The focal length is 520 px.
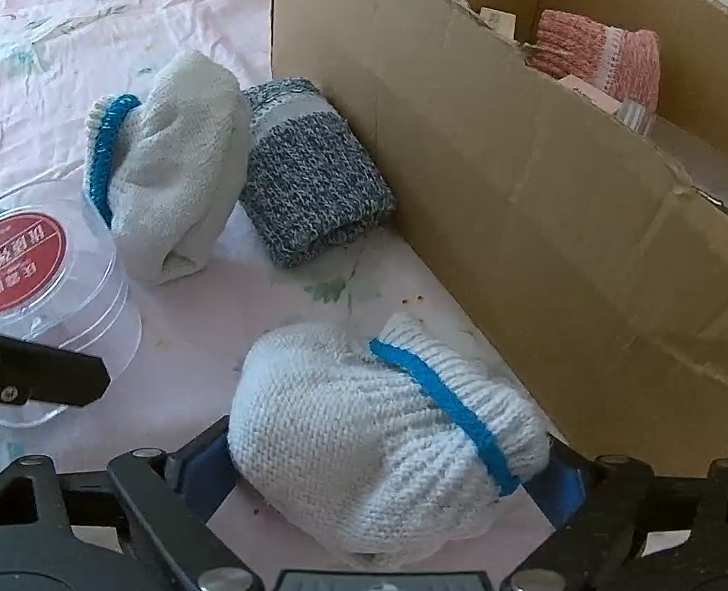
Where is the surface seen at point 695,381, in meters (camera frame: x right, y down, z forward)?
(0.078, 0.020, 0.107)

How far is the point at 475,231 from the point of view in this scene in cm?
16.6

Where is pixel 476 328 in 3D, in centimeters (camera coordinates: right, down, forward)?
(4.1, 1.2, 19.1)

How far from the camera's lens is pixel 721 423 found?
0.339 feet

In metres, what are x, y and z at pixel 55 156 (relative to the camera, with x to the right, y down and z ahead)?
(-0.161, -0.073, 0.236)

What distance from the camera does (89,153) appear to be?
17.6 cm

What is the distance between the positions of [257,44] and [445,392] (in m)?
0.295

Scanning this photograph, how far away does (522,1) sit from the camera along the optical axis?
327 millimetres

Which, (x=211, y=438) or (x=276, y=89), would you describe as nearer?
(x=211, y=438)

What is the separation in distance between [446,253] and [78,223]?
0.128 m

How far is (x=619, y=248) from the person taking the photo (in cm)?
11.5

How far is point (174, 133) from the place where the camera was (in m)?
0.163

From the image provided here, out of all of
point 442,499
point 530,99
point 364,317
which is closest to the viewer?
point 442,499

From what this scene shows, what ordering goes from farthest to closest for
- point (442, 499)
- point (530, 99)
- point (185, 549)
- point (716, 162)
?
point (716, 162) > point (530, 99) > point (442, 499) > point (185, 549)

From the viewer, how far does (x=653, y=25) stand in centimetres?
26.3

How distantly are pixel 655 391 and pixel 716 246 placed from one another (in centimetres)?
4.5

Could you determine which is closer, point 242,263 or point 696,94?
point 242,263

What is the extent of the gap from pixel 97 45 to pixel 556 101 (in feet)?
1.102

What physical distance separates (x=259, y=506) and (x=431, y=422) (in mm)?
68

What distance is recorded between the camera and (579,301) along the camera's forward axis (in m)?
0.134

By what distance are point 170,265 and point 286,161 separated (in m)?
0.057

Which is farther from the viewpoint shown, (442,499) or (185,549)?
(442,499)

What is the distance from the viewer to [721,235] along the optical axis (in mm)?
89
